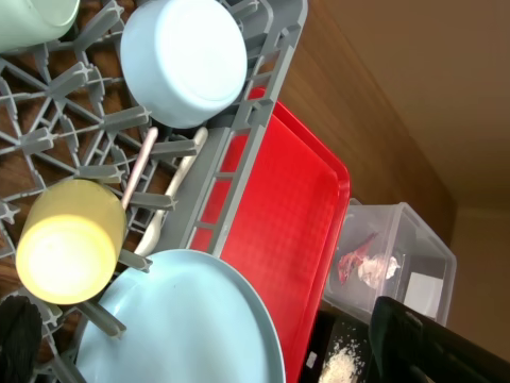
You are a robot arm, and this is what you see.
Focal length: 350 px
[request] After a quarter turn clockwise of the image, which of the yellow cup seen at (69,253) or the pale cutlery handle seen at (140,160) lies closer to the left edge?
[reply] the yellow cup
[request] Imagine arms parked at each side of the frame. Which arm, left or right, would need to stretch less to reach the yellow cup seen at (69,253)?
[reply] left
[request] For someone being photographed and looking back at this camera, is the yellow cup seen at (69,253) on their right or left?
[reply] right
